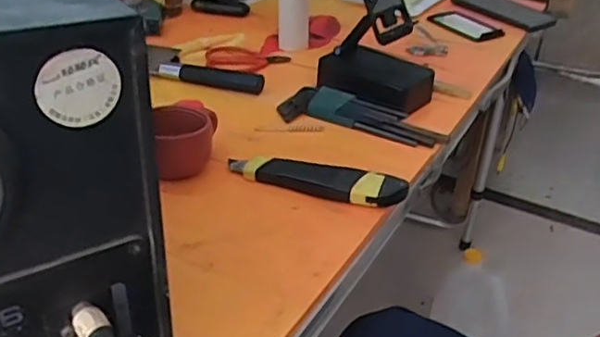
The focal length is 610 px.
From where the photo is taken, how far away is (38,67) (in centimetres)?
20.1

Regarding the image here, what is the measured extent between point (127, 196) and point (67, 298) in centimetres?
4.7

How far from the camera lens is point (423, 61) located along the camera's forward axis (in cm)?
80.3

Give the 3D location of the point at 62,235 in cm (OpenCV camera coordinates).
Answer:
(-8.8, 2.5, 23.5)

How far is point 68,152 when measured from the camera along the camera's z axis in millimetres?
223

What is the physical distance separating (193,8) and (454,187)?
0.786m

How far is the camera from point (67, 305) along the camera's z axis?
0.247 m

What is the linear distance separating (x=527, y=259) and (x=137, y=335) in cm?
104.9

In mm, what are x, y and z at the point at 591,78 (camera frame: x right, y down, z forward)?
(909, -283, 1867)

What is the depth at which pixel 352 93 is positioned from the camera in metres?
0.667

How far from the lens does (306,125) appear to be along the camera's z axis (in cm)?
63.9

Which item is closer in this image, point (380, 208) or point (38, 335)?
point (38, 335)

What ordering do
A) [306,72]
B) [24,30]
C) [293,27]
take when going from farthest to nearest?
[293,27]
[306,72]
[24,30]

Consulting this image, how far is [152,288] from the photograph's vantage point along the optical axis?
0.268 m

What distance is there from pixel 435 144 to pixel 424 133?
0.017 m

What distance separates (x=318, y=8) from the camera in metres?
0.966

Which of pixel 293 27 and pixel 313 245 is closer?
pixel 313 245

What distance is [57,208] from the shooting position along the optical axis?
23.1 centimetres

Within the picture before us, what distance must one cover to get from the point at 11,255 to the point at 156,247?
5.4 cm

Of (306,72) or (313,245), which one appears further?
(306,72)

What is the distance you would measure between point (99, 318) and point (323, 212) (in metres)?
0.288

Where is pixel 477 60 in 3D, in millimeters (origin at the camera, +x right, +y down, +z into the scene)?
(240, -146, 819)

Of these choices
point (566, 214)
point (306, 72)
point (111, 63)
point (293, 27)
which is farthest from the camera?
point (566, 214)
